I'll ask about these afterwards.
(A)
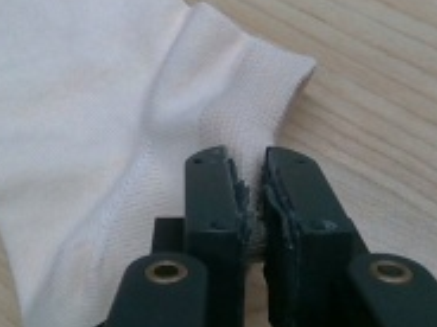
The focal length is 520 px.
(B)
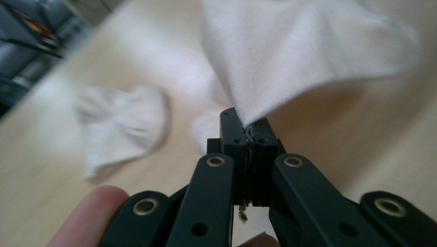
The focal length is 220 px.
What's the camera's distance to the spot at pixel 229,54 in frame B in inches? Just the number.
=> 3.9
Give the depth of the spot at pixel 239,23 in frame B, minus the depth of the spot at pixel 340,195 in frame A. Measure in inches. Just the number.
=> -1.1
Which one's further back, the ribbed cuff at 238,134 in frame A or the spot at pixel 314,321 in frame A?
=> ribbed cuff at 238,134 in frame A
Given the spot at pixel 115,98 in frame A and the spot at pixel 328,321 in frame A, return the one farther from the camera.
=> spot at pixel 115,98 in frame A
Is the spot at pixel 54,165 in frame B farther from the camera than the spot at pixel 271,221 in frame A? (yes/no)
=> Yes
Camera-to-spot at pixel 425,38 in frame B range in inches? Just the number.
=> 5.4
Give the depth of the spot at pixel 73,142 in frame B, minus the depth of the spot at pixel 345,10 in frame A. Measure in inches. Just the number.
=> 4.2
